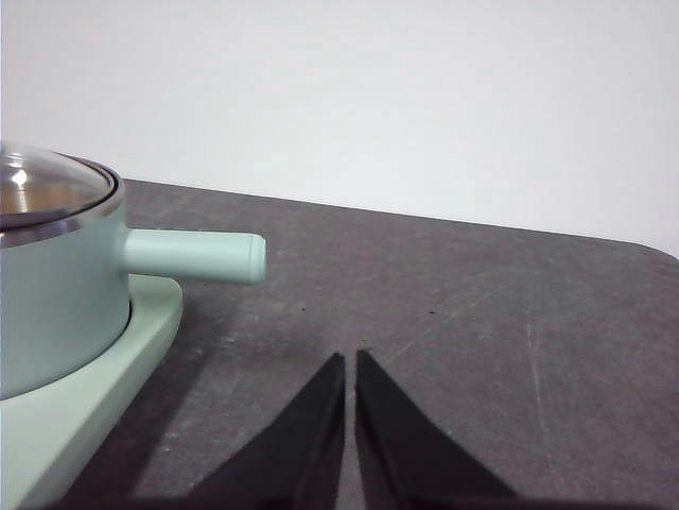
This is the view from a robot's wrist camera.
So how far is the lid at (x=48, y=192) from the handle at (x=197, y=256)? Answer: Approx. 125 millimeters.
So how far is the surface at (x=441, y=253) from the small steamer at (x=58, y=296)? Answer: Approx. 458 millimeters.
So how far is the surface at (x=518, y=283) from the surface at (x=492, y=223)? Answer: Approx. 202 millimeters.
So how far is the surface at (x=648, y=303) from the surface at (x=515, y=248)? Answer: Approx. 173 millimeters.
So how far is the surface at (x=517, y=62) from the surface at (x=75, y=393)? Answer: Approx. 640 millimeters.
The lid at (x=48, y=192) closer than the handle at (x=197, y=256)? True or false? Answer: False.
